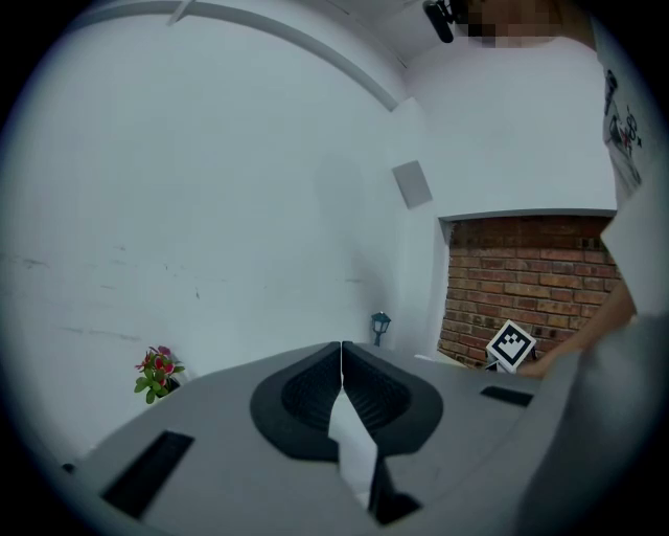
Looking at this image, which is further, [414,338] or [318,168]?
[414,338]

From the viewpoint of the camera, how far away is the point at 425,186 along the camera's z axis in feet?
2.185

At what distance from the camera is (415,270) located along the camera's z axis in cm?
75.6

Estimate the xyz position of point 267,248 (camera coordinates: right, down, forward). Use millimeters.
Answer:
(-188, -47, 396)

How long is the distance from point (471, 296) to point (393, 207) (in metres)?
0.624

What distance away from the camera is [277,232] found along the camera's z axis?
1.350 ft

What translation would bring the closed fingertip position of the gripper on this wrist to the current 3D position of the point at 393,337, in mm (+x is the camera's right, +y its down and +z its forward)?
(289, 328, 665)

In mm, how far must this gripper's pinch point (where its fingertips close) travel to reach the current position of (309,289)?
380

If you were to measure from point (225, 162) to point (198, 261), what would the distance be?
0.256 m

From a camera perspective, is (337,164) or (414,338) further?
(414,338)

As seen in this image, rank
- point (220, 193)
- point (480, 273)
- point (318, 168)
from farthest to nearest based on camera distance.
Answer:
point (480, 273) → point (318, 168) → point (220, 193)

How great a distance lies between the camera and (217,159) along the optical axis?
0.297 meters

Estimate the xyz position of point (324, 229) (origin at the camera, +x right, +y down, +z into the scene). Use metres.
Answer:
(-0.043, -0.119, 0.503)

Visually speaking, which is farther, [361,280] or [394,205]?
[394,205]

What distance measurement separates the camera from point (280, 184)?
0.407m

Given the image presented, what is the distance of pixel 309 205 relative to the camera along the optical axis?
0.468 m

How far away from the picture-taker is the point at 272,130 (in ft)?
1.211

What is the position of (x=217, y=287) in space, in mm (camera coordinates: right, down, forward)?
(-288, 51, 324)

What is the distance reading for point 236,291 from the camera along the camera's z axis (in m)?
0.351

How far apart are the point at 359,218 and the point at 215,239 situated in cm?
48.0

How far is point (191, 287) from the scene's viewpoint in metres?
0.286

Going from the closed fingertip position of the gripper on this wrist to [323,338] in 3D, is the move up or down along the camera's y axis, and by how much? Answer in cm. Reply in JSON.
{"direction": "down", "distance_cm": 19.5}

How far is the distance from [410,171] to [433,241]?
36.0 cm

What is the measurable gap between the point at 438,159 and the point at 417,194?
10.54 inches

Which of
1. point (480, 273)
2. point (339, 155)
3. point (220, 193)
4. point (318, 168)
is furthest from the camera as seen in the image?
point (480, 273)

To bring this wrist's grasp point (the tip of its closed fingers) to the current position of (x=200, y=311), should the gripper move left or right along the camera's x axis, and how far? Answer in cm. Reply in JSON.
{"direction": "left", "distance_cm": 33.4}

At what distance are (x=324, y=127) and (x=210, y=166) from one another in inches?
16.77
